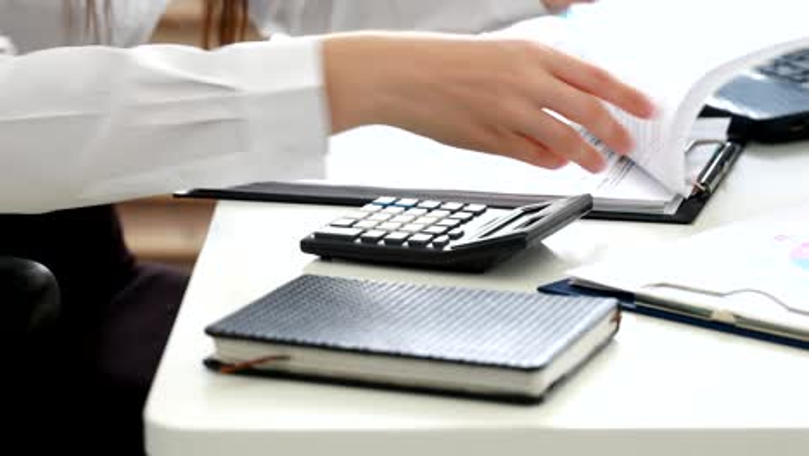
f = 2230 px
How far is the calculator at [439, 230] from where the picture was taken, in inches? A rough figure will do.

48 inches

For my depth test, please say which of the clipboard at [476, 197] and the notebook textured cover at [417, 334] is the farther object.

the clipboard

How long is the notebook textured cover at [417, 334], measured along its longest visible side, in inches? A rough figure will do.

7 inches

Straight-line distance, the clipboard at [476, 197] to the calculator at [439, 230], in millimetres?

112 millimetres

